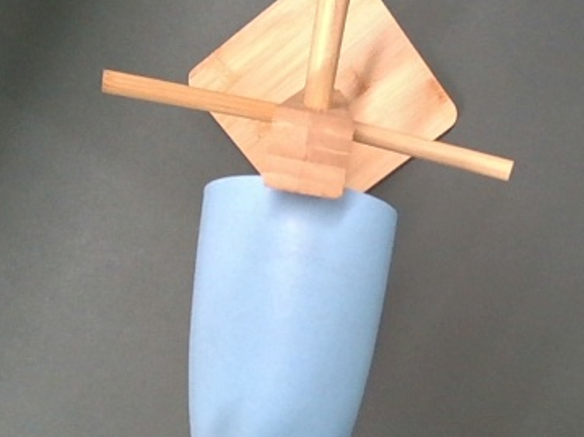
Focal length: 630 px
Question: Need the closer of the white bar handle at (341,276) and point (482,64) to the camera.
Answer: Not in the image.

Question: What's the camera's distance to the light-blue tapered cup at (288,333), in mm?
Answer: 221 millimeters.

